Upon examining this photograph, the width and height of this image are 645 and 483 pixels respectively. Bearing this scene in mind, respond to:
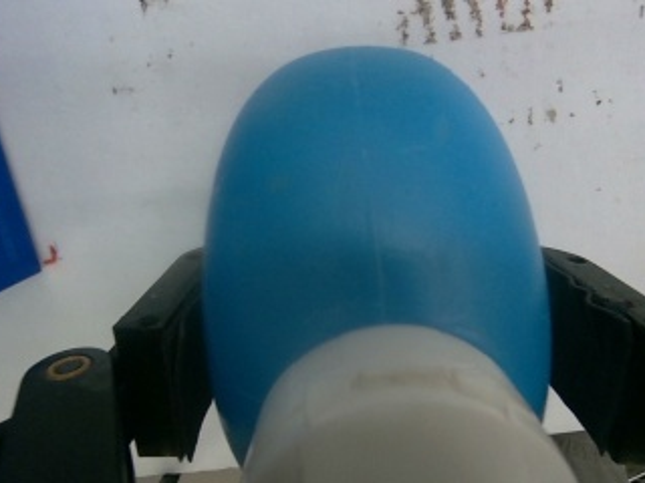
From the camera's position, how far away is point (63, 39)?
20.3 centimetres

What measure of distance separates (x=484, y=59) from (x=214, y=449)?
25.9 centimetres

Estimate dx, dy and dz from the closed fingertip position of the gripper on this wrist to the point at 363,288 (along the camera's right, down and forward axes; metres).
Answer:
(-0.006, 0.000, -0.046)

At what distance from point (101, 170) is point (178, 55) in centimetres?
6.8

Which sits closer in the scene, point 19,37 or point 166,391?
point 166,391

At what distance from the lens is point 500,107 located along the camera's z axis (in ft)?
0.682

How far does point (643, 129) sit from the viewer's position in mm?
210

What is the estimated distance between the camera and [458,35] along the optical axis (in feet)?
0.654

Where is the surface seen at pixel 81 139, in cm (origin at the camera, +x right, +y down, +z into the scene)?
(-11.7, -5.0, 21.4)

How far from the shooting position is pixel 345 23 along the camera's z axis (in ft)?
0.651

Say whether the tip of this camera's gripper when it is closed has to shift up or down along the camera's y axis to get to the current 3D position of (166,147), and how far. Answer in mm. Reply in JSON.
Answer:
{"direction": "up", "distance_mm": 53}

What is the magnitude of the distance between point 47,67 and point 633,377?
24.8cm

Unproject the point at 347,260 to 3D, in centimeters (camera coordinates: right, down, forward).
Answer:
(0.4, 0.3, 6.9)

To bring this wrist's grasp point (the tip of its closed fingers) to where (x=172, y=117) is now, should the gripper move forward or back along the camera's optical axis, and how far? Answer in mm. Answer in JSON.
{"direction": "forward", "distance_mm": 98}

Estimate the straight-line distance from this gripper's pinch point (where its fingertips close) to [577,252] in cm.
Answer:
16.8

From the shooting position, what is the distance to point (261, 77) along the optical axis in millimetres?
206

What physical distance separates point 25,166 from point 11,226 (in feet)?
0.100

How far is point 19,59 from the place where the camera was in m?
0.205

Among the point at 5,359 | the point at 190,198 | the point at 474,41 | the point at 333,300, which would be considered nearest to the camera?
the point at 333,300

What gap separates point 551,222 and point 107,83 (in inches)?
9.04

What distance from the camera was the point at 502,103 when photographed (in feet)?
0.681

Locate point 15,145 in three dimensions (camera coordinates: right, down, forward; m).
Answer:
(-0.150, -0.047, 0.216)

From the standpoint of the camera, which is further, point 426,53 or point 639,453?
point 426,53

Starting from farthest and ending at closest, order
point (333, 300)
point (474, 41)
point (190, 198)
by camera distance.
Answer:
1. point (190, 198)
2. point (474, 41)
3. point (333, 300)

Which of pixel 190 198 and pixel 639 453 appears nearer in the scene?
pixel 639 453

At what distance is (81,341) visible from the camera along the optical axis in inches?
9.61

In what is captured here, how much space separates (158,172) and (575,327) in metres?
0.194
